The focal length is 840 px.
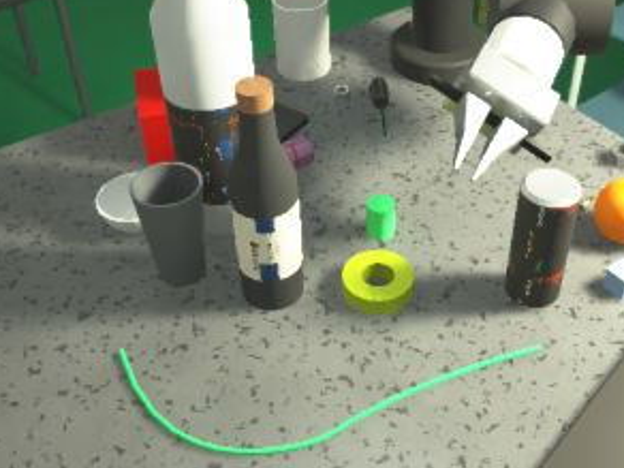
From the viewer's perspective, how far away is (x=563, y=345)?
2.492 ft

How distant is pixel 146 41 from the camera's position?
9.308 ft

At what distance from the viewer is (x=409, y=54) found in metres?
1.082

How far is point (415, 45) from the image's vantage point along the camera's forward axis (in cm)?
109.8

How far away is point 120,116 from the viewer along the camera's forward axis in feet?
3.478

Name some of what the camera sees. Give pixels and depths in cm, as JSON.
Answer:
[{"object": "cup", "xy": [172, 223], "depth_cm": 77.1}, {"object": "can", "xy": [541, 236], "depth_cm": 72.8}]

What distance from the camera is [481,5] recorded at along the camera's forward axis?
2808 millimetres

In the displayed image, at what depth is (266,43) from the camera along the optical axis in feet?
9.196
